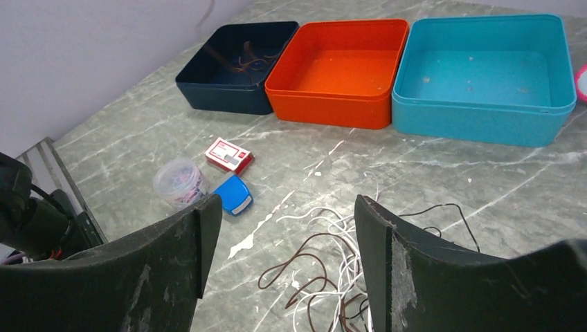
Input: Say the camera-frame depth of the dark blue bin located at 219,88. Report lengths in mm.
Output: Approximately 478 millimeters.
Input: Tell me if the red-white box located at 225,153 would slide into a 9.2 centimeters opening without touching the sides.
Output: Yep.
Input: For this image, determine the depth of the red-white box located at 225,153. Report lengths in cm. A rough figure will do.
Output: Approximately 44 centimeters.
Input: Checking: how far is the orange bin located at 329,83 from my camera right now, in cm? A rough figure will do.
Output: Approximately 50 centimeters.
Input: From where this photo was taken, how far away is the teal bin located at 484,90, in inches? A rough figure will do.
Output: Approximately 16 inches.
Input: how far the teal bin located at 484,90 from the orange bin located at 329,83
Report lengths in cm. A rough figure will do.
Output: Approximately 23 centimeters.
